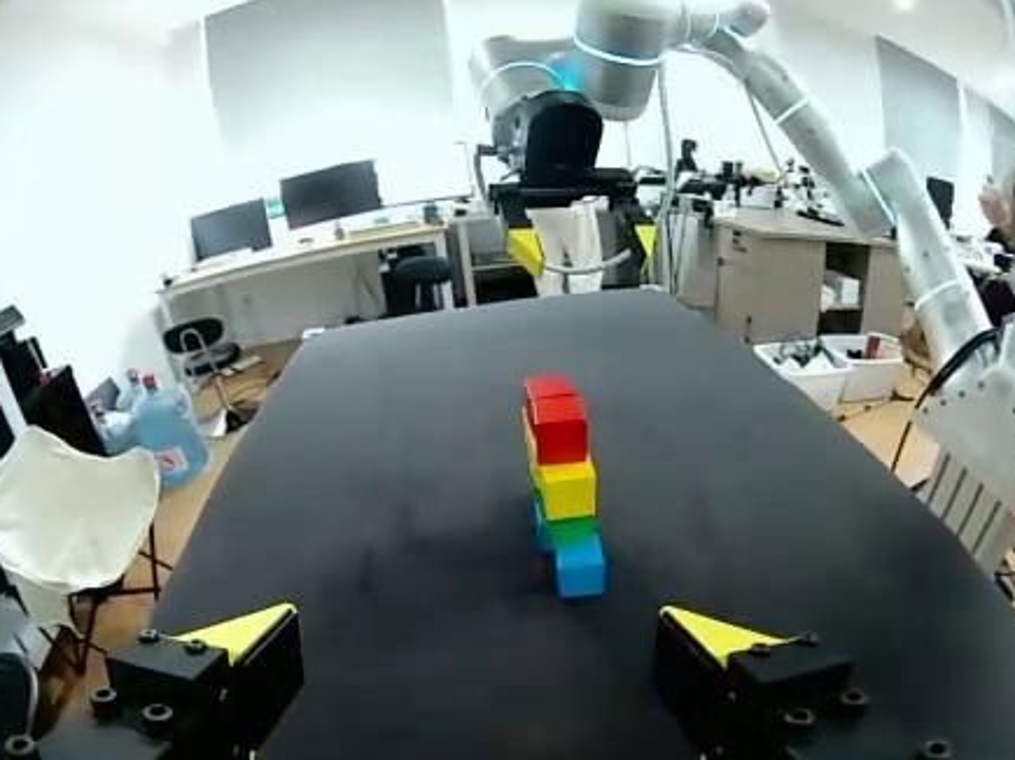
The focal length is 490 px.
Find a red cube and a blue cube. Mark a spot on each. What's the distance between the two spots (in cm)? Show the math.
Red cube: pixel (558, 418), depth: about 28.2 cm
Blue cube: pixel (579, 563), depth: about 30.1 cm
Difference in the image plane: about 9.3 cm
Depth difference = 30.1 - 28.2 = 1.9 cm
Straight-line distance = sqrt(difference in the image plane^2 + depth difference^2) = sqrt(9.3^2 + 1.9^2) = 9.5 cm
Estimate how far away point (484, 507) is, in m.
0.410
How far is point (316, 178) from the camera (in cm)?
271.7
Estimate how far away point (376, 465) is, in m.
0.482
